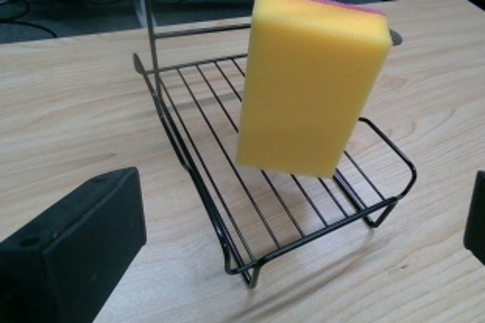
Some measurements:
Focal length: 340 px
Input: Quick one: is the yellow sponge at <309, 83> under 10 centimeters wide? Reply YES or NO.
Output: YES.
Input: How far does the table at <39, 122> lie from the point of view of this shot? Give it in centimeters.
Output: 27.9 centimeters.
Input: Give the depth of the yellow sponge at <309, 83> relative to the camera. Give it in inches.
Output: 7.1 inches.
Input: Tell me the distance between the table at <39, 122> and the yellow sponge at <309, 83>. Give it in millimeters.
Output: 234 millimeters.
